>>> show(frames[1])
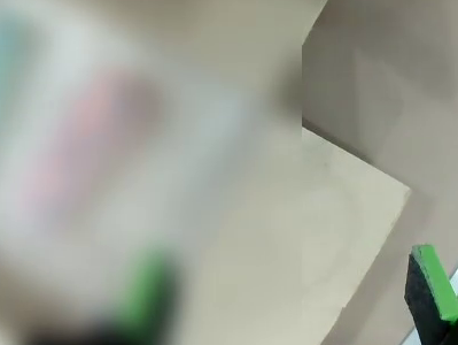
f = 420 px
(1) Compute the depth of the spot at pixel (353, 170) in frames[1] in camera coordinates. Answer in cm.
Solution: 31.7 centimeters.
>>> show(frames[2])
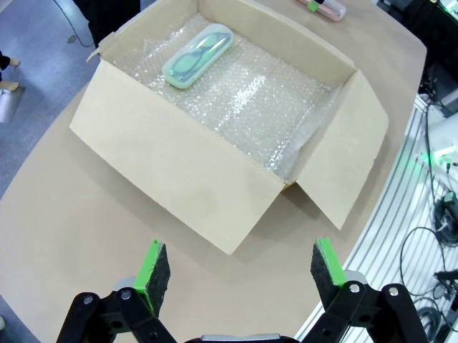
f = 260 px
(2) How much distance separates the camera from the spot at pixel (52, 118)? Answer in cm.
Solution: 127.6 centimeters.
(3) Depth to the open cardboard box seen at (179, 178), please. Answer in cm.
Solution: 34.8 centimeters.
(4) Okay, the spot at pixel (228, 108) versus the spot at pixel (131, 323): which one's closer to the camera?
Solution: The spot at pixel (131, 323).
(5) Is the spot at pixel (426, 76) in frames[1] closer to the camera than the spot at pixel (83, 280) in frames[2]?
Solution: Yes.
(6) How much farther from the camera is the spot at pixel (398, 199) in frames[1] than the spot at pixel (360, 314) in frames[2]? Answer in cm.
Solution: 22.7 centimeters.
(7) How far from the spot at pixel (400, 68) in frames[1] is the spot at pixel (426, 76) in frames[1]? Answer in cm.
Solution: 2.3 centimeters.
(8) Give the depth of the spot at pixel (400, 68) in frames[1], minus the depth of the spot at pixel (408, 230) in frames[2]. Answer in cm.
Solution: -27.5 centimeters.
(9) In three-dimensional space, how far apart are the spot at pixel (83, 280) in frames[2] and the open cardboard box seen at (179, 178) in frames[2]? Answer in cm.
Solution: 24.7 centimeters.
